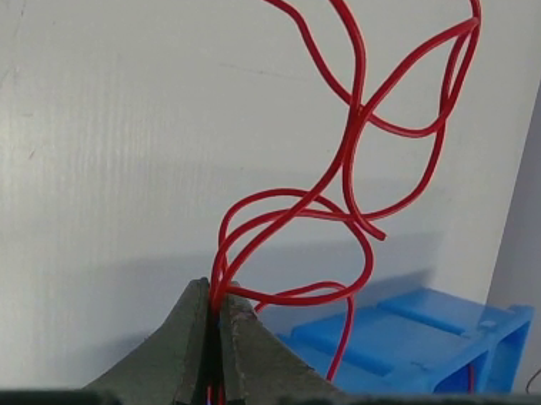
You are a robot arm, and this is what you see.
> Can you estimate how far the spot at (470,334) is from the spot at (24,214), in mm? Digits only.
376
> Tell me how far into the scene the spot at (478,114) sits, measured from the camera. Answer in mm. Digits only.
664
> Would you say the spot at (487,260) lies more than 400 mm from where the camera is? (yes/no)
yes
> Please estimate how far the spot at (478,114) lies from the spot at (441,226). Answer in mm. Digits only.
134
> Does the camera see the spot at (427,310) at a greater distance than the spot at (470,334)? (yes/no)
yes
